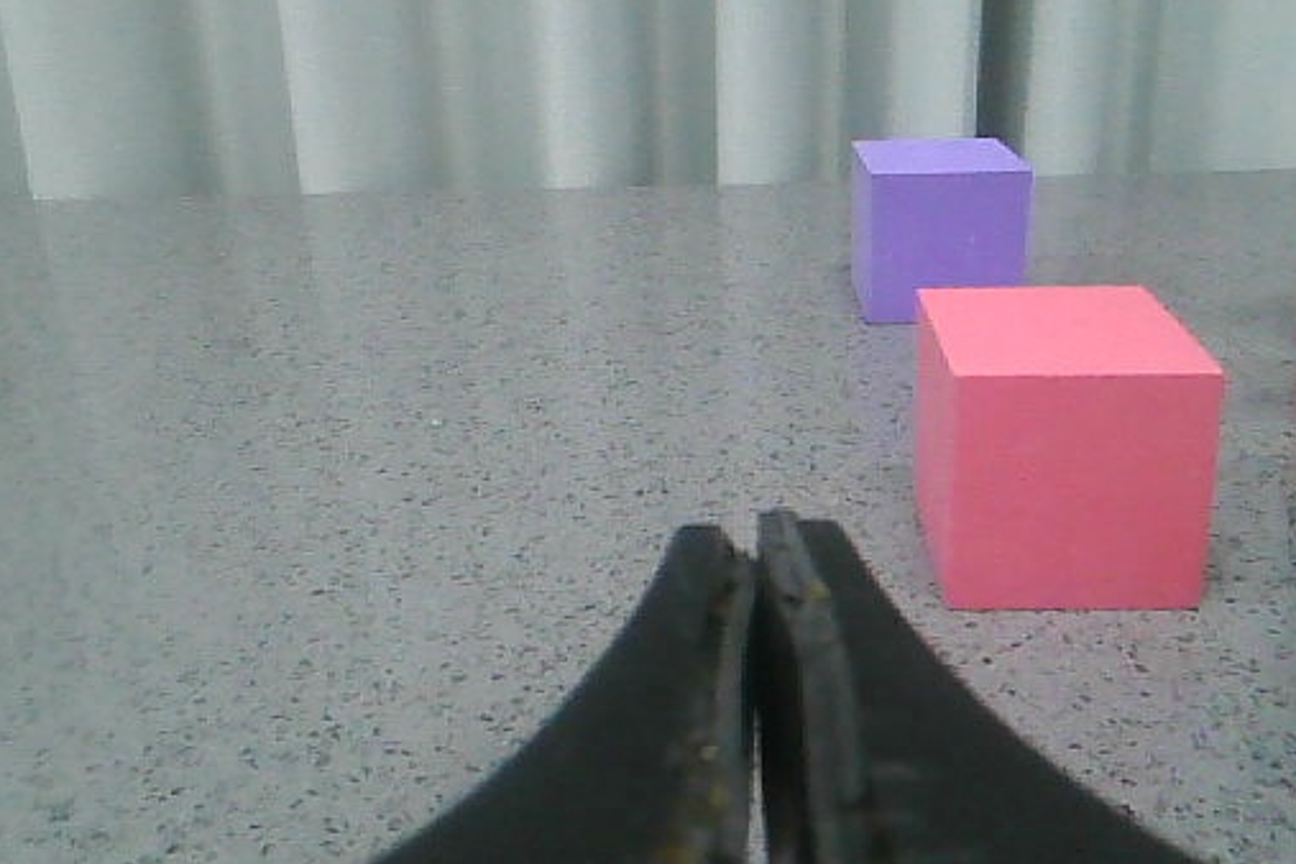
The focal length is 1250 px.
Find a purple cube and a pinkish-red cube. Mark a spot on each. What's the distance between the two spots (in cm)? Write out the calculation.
Purple cube: at (939, 205), depth ~ 46.6 cm
Pinkish-red cube: at (1064, 402), depth ~ 27.7 cm
Gap across the image ~ 6.1 cm
Depth gap = 46.6 - 27.7 = 18.9 cm
Total distance = sqrt(gap across the image**2 + depth gap**2) = sqrt(6.1**2 + 18.9**2) = 19.9 cm
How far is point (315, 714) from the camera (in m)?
0.263
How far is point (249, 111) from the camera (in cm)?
68.8
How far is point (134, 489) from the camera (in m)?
0.361
